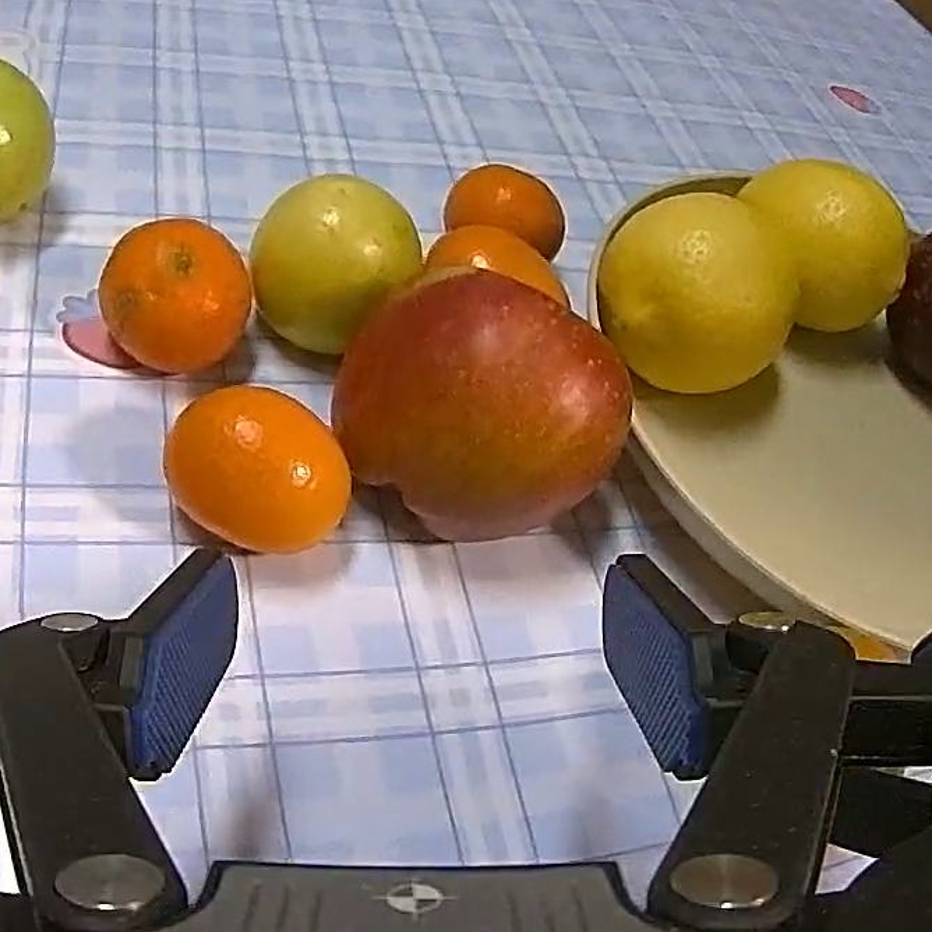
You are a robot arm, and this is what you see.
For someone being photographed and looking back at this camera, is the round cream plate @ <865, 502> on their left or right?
left
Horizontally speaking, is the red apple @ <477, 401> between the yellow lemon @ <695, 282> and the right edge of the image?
no
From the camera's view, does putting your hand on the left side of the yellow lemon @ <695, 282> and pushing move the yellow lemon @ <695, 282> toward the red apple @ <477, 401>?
no
